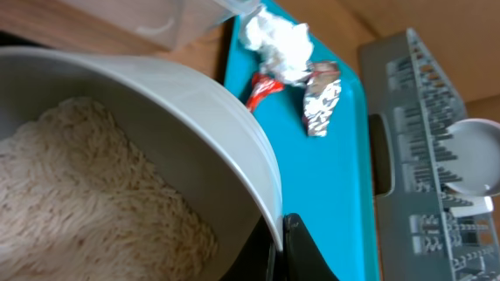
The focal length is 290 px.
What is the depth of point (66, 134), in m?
0.113
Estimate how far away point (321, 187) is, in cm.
38.2
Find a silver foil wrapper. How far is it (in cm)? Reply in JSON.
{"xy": [321, 97], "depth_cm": 36.9}
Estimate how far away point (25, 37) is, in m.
0.183
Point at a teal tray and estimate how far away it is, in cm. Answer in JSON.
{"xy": [325, 163], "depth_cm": 40.4}
